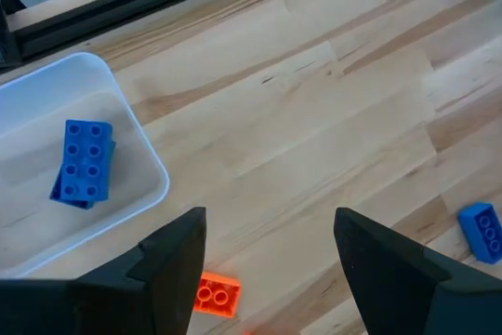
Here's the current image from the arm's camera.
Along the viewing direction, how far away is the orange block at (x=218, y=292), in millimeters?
287 mm from the camera.
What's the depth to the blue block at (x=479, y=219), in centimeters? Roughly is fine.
Estimated at 35 cm.
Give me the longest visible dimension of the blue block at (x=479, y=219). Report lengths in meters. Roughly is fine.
close to 0.07 m
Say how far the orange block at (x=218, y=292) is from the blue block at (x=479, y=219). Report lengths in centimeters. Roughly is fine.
About 31 cm, straight-line.
